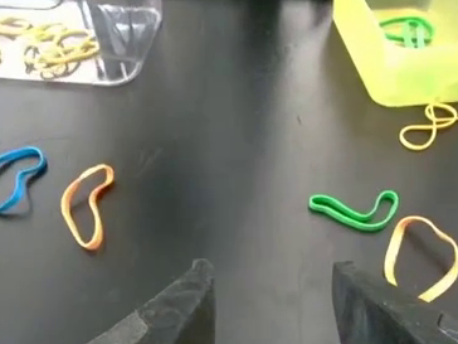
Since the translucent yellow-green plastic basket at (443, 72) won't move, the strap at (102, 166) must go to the right in the image to meet it.
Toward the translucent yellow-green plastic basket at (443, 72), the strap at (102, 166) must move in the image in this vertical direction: up.
